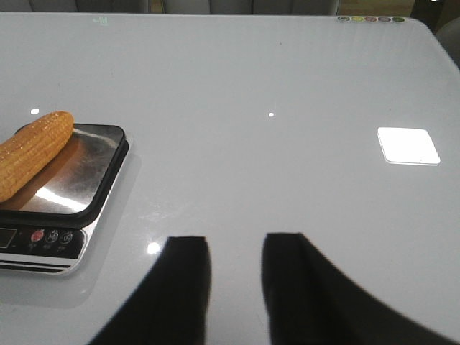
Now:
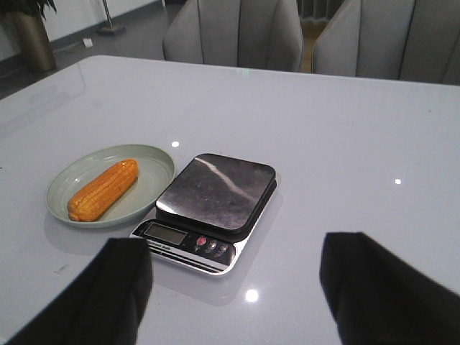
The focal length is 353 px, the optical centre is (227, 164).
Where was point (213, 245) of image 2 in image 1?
[54, 237]
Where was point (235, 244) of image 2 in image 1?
[83, 230]
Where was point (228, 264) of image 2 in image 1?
[75, 256]
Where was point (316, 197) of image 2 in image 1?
[177, 152]
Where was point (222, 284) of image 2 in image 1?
[76, 278]
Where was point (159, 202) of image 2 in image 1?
out of view
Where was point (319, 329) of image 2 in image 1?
hidden
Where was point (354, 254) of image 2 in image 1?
on the gripper
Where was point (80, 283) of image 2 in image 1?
on the gripper
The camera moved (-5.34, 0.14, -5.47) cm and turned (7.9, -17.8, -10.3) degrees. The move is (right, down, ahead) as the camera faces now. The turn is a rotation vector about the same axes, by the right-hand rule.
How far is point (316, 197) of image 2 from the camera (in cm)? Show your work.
Same point in image 1: (177, 152)
Lens distortion: small
Corrected for the turn = (177, 152) rotated by (-7.9, 17.8, 10.3) degrees = (286, 202)
Parallax in x = 286 - 316 = -30 px
Pixels from centre = 286 - 227 = 59 px
Depth = (focal length * move right - pixels from centre * move ahead) / parallax = (353 * (-5.34) - 59 * (-5.47)) / (-30) = (-1885.02 - (-322.73)) / (-30) = -1562.29 / (-30) = 52.1 cm
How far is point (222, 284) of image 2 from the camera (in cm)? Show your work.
Same point in image 1: (76, 278)
Lens distortion: small
Corrected for the turn = (76, 278) rotated by (-7.9, 17.8, 10.3) degrees = (168, 303)
Parallax in x = 168 - 222 = -54 px
Pixels from centre = 168 - 227 = -59 px
Depth = (focal length * move right - pixels from centre * move ahead) / parallax = (353 * (-5.34) - (-59) * (-5.47)) / (-54) = (-1885.02 - 322.73) / (-54) = -2207.75 / (-54) = 40.9 cm
